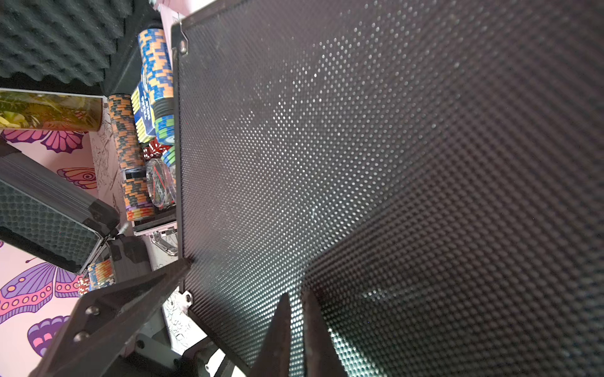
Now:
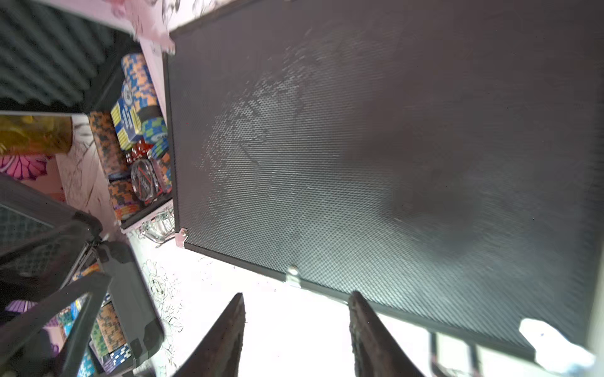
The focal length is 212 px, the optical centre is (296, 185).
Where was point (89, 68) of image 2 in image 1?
[106, 43]
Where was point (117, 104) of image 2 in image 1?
[137, 88]
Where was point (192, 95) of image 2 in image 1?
[210, 99]
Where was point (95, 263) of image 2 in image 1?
[108, 260]
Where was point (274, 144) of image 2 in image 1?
[339, 218]
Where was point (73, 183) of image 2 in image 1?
[101, 162]
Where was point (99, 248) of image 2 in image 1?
[113, 244]
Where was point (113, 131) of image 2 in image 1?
[132, 120]
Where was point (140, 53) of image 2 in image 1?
[159, 27]
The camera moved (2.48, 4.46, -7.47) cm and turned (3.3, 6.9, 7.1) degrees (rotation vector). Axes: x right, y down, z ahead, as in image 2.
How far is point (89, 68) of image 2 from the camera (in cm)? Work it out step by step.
In image 1: (106, 43)
Lens distortion: small, but non-square pixels can throw off triangulation
Estimated depth ≈ 30.8 cm
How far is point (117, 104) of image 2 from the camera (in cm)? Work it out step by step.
In image 1: (137, 88)
Lens distortion: small, but non-square pixels can throw off triangulation
Estimated depth ≈ 34.2 cm
